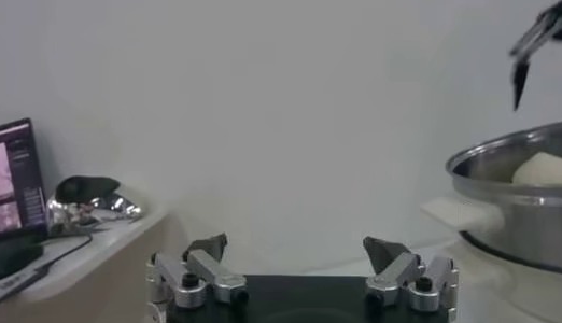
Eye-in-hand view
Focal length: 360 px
Q: how far away is the spot at pixel (65, 100) from the camera in this shot
Tell me briefly.
A: 72.3 cm or so.
Q: Kindly provide the distance between the spot at pixel (65, 100) and the spot at pixel (331, 221). Tell me briefly.
A: approx 59.7 cm
Q: camera to the spot at pixel (176, 218) distance pls
Tell me briefly.
A: 74.4 cm from the camera.
Q: depth from camera for the spot at pixel (331, 221)
Tell me briefly.
A: The camera is 71.8 cm from the spot at pixel (331, 221).
Q: The spot at pixel (80, 213) or the spot at pixel (101, 317), which one's closer? Tell me briefly.
A: The spot at pixel (80, 213).
Q: Find the depth of the spot at pixel (490, 117). Tell me briefly.
A: The spot at pixel (490, 117) sits about 65.6 cm away.
